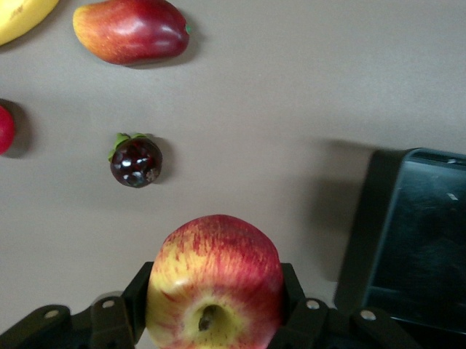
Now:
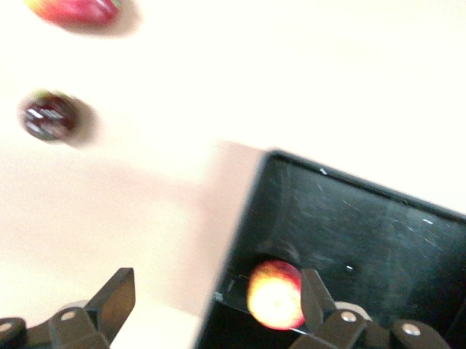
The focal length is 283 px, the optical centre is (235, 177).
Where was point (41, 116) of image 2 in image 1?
[130, 164]
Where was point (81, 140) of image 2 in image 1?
[166, 176]
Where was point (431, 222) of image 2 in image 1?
out of view
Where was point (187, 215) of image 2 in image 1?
[284, 230]
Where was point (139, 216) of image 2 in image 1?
hidden
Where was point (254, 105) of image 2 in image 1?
[341, 110]
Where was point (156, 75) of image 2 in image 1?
[234, 97]
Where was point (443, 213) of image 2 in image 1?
out of view
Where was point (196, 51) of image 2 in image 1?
[273, 64]
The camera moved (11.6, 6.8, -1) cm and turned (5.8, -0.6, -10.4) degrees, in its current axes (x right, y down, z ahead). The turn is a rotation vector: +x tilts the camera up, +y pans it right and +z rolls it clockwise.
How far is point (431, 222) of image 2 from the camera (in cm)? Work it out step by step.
Match in image 1: out of view, so can't triangulate
Depth ≈ 34.6 cm
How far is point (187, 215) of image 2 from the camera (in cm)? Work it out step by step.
Match in image 1: (284, 230)
Lens distortion: small
Corrected for the turn = (284, 230) rotated by (-5.8, 0.6, 10.4) degrees = (275, 269)
Disparity in x = 275 - 187 = 88 px
Pixels from centre = 275 - 235 = 40 px
Depth = (focal length × move right - pixels from centre × move ahead) / disparity = (283 × 11.6 - 40 × (-1)) / 88 = (3282.8 - (-40)) / 88 = 3322.8 / 88 = 37.8 cm
